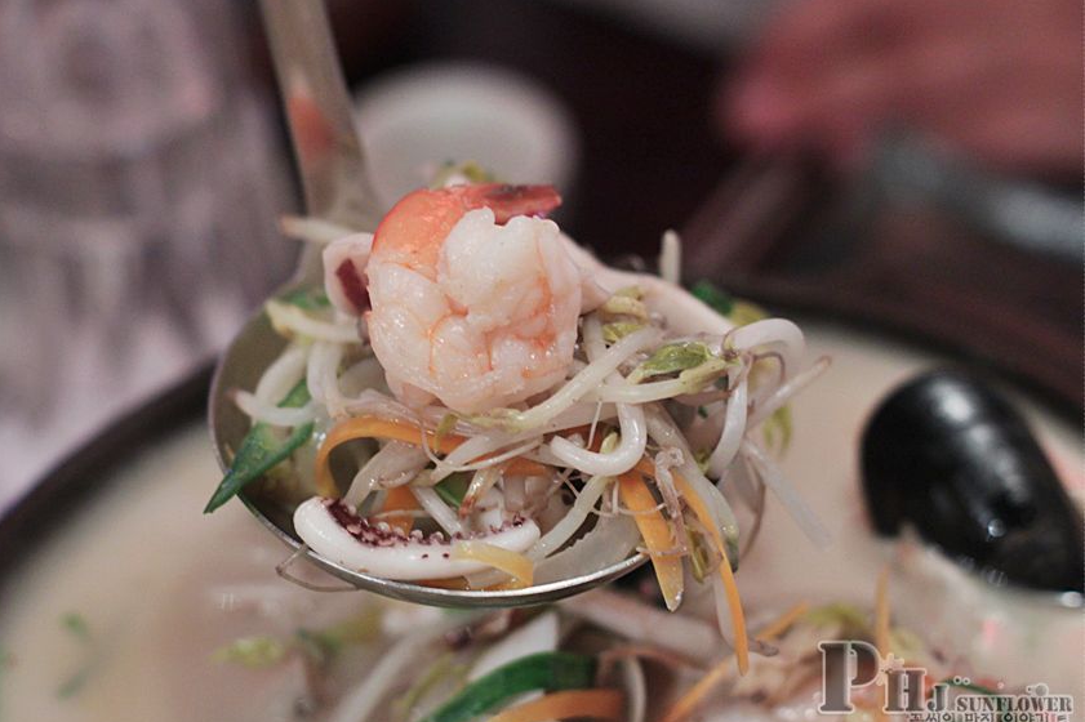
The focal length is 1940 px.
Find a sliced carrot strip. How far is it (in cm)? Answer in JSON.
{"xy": [721, 570], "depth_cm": 30.3}
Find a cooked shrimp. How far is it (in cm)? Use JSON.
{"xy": [472, 297], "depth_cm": 28.8}
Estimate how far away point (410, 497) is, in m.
0.311
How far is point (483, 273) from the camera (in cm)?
28.7
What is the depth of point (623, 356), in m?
0.300
